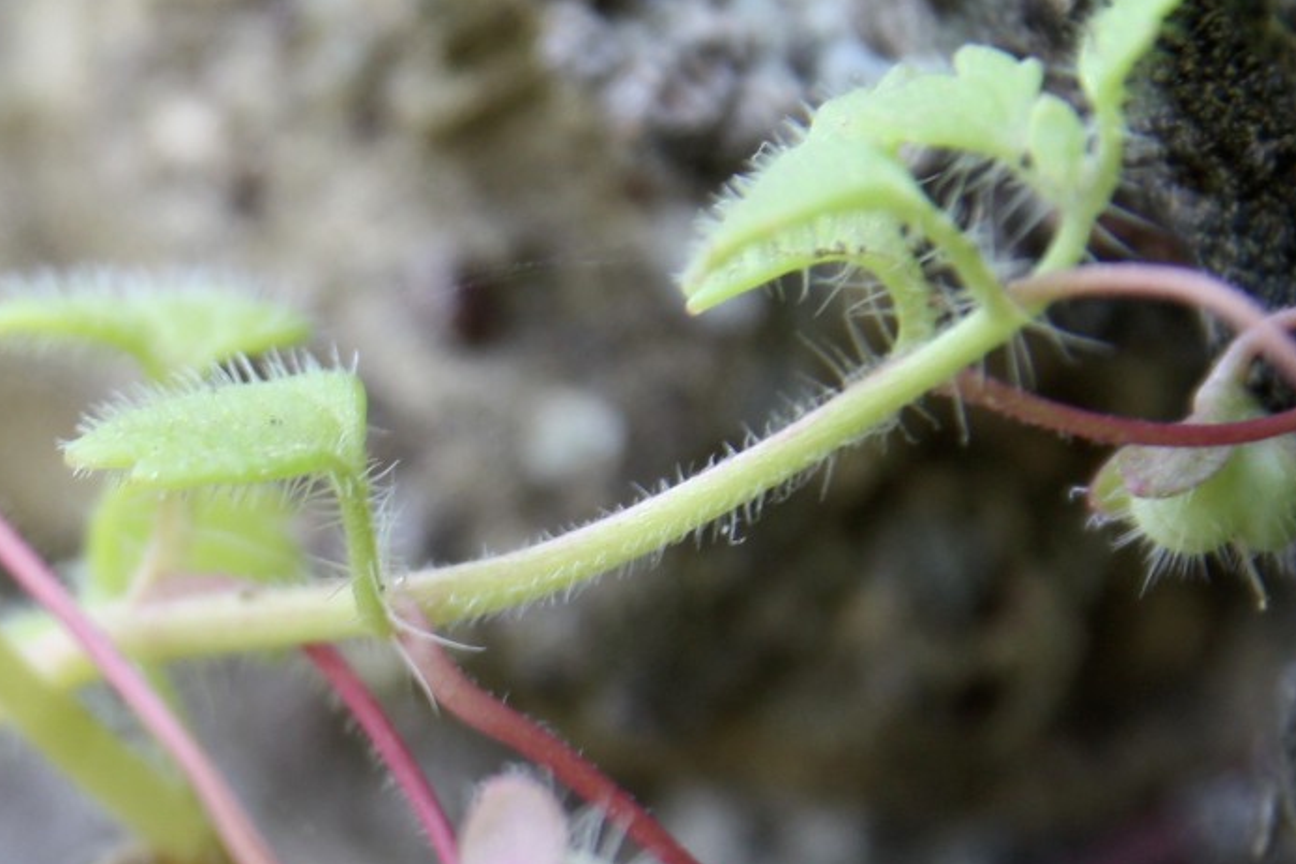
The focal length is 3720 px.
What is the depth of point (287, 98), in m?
0.083
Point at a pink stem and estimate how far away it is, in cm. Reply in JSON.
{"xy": [137, 692], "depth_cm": 6.3}
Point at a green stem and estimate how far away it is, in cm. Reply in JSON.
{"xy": [705, 487], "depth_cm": 6.0}
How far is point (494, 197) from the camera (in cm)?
8.1
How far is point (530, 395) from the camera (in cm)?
8.1
